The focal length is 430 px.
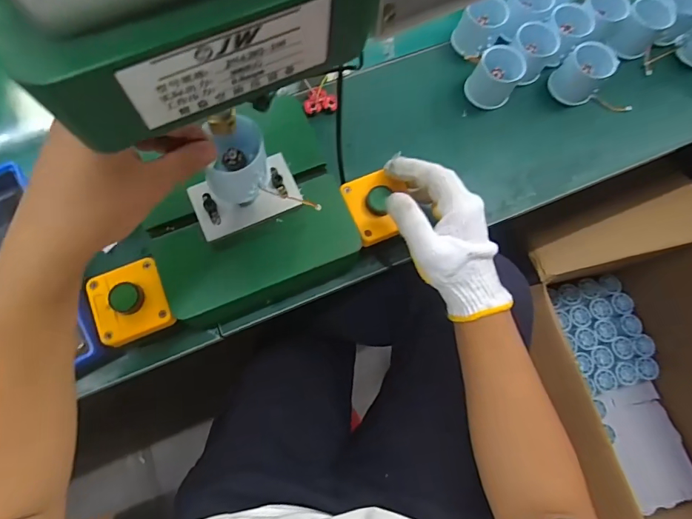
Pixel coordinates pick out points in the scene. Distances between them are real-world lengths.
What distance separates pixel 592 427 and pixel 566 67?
57.3 centimetres

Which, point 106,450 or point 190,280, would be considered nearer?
point 190,280

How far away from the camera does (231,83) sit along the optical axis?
0.524 ft

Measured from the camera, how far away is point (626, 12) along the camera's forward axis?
1.811ft

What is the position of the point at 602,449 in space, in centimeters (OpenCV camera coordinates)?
(42.0, 31.3, 74.5)

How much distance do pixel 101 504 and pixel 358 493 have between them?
32.56 inches

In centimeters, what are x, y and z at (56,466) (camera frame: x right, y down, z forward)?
(-21.5, 15.4, 30.6)

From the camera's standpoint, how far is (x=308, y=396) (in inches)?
23.05

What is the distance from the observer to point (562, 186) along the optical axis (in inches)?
20.82

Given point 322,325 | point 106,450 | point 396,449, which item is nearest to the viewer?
point 396,449

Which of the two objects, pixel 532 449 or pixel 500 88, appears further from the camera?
pixel 500 88

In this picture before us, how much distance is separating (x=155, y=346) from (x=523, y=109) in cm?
52.9

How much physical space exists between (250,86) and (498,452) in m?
0.422

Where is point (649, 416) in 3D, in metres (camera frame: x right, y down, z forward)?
(0.790, 0.411, 1.190)

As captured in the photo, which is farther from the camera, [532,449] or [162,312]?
[532,449]

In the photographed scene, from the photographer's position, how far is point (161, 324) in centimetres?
39.1

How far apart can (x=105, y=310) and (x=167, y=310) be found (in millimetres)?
57

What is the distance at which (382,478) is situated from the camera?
511 millimetres

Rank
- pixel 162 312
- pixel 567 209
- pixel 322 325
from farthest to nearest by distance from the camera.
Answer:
pixel 567 209 > pixel 322 325 > pixel 162 312

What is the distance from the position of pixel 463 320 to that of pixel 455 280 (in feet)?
0.157

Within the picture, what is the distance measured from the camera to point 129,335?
383mm

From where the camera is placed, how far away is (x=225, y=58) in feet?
0.484

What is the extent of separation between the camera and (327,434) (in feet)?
1.850
